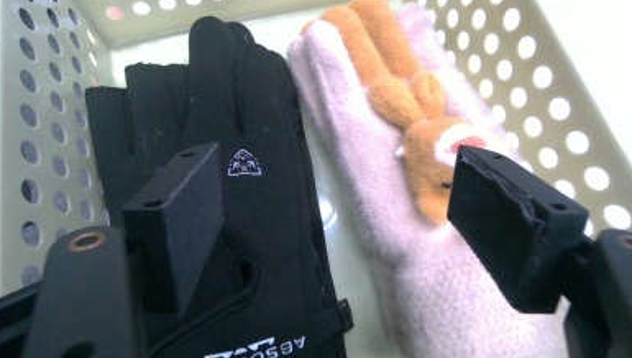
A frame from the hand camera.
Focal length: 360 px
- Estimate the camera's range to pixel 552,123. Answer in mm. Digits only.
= 145
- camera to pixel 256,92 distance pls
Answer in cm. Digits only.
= 17.5
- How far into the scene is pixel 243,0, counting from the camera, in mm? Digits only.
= 216
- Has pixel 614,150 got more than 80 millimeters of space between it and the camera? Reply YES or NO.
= YES
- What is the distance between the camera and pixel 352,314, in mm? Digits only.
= 173
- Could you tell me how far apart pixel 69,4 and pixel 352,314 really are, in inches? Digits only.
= 8.3
